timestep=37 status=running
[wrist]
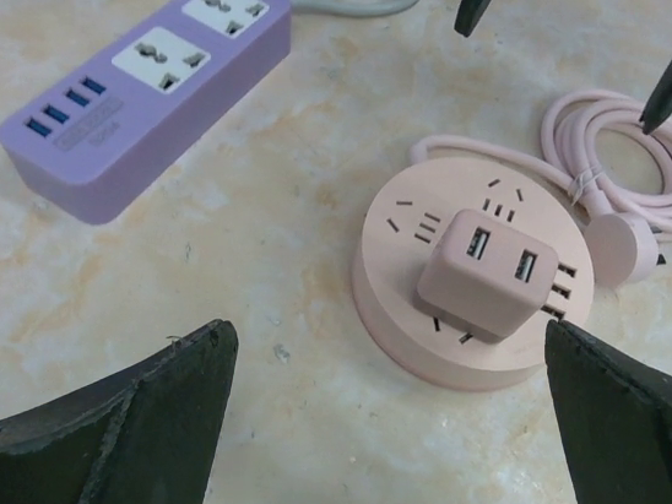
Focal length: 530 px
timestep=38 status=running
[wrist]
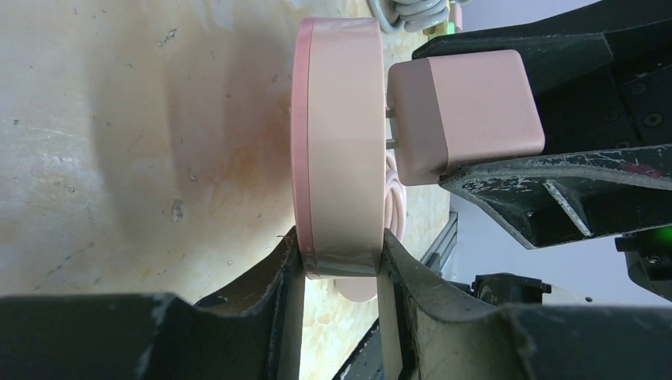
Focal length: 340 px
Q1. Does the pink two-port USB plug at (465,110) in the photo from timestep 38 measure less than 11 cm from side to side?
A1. yes

